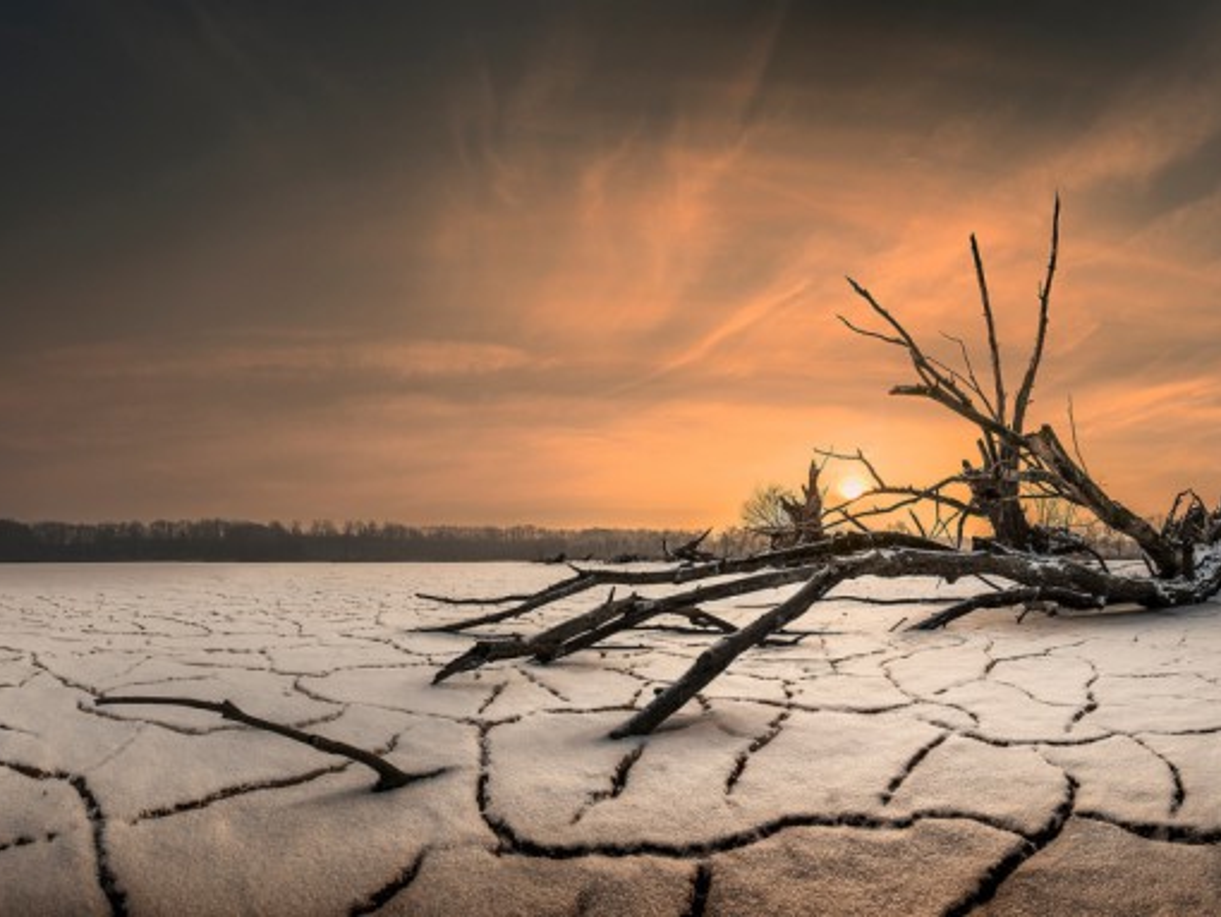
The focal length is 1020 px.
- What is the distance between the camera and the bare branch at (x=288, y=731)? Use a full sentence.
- The range from the camera to the bare branch at (x=288, y=731) is 3.06m.
